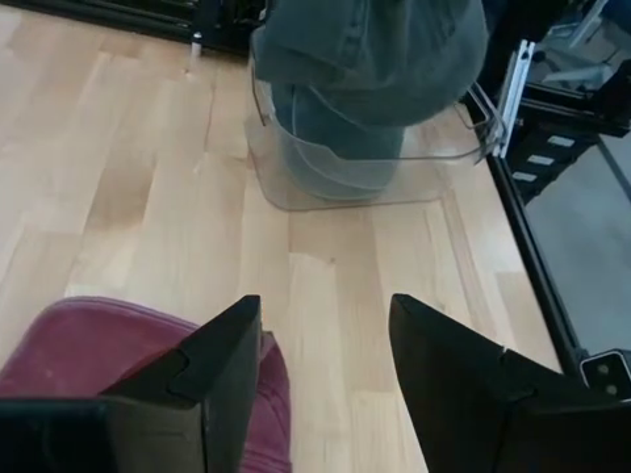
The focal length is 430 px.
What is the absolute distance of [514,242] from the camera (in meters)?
0.523

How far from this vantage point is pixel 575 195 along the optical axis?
6.995 ft

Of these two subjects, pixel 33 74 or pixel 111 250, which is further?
pixel 33 74

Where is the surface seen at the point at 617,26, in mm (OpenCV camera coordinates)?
(1665, -1161, 2454)

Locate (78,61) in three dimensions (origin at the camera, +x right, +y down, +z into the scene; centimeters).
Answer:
(-27.8, -20.6, 48.2)

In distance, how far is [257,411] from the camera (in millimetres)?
298

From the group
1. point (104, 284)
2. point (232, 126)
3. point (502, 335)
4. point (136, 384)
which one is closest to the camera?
point (136, 384)

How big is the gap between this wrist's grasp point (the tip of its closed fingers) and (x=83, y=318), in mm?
245

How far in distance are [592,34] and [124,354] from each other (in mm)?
3136

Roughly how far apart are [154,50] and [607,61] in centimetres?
299.2

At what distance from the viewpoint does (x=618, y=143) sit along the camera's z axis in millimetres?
2553

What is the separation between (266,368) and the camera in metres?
0.313

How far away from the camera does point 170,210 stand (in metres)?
0.405

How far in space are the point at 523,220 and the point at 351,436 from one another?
36.0cm

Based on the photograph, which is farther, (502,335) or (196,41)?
(196,41)

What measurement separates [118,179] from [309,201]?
194mm

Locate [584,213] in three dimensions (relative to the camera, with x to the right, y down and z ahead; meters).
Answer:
(1.256, -0.107, 2.061)

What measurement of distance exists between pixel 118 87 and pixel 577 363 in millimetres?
574

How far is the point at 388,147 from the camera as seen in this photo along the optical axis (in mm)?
408

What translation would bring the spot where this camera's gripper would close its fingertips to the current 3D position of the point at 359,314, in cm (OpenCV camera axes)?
(3.7, 5.3, 29.2)

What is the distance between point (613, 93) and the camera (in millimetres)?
701

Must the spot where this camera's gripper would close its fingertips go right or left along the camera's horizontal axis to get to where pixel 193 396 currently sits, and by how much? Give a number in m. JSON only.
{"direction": "left", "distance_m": 0.020}

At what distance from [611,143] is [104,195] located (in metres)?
2.892

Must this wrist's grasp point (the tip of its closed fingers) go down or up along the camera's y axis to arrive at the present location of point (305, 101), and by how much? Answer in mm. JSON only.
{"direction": "up", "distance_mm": 147}

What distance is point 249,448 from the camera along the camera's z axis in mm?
289

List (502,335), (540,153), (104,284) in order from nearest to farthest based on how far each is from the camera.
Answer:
(104,284) → (502,335) → (540,153)
